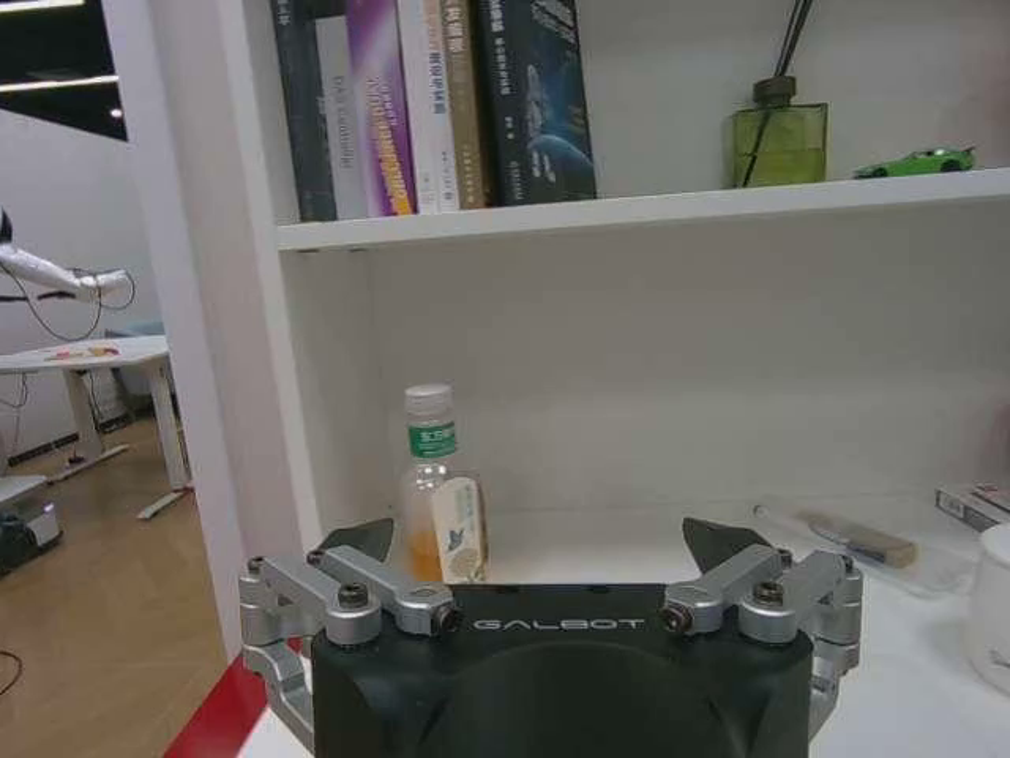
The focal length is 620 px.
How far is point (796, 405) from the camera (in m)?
0.714
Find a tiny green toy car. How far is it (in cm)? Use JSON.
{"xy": [941, 158], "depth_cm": 48.5}
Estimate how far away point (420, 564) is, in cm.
55.3
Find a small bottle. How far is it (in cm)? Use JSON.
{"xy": [780, 138], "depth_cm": 61.7}
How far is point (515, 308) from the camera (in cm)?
71.3
